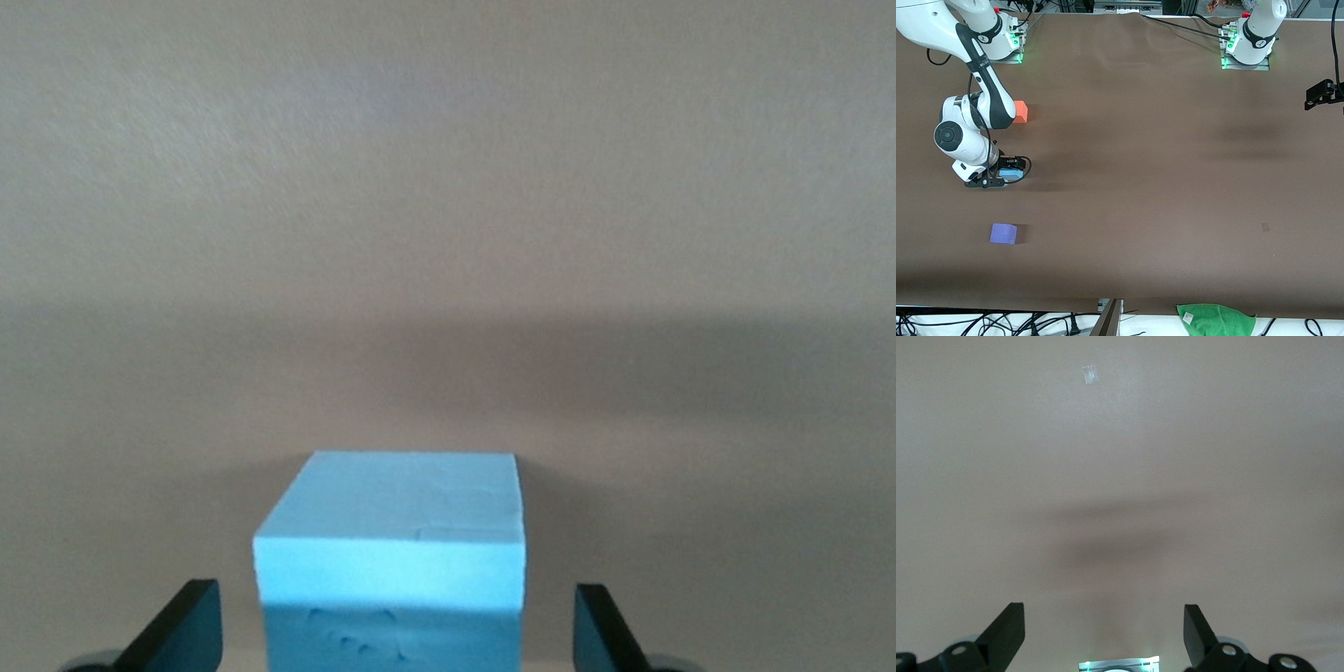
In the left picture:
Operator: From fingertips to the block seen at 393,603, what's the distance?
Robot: About 0.035 m.
